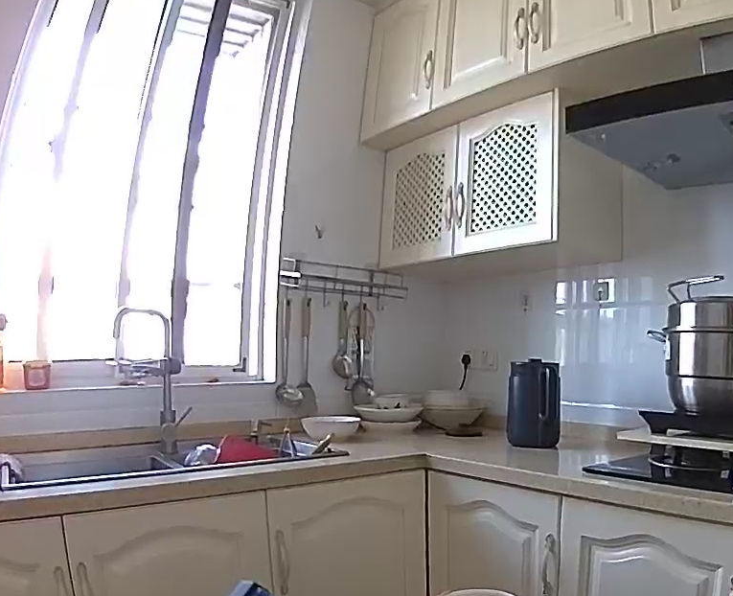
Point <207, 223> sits 1.9 m from the camera.
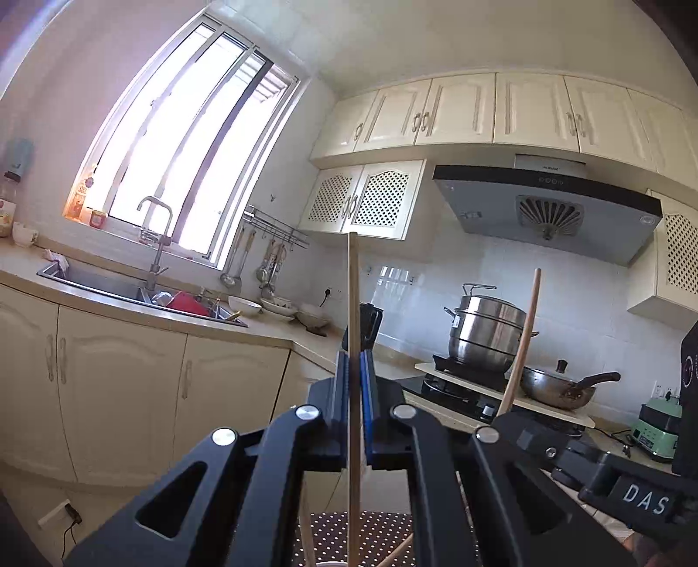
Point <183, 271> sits 1.1 m from the camera.
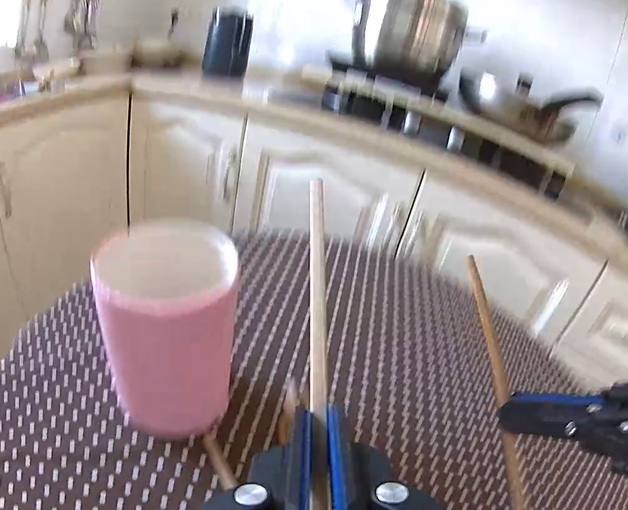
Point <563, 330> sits 0.7 m from the camera.
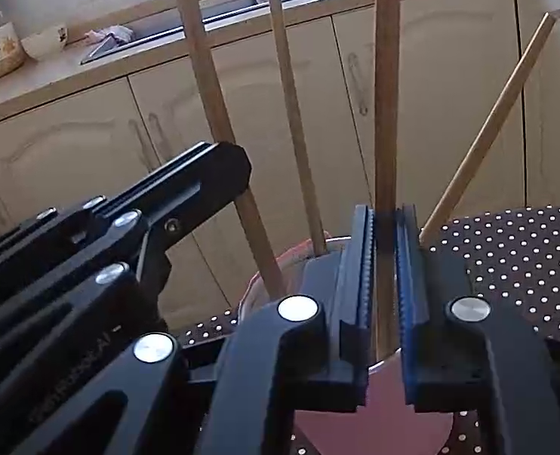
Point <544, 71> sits 0.9 m from the camera.
